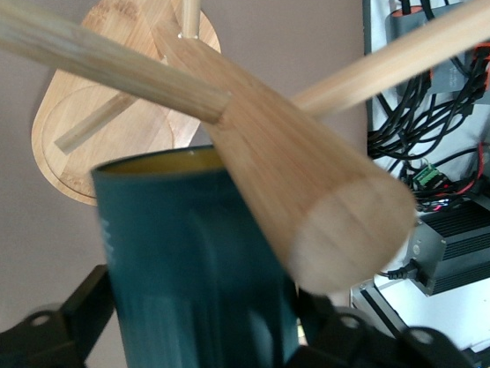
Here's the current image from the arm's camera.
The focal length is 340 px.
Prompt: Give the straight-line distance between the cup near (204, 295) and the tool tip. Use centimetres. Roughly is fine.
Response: 6cm

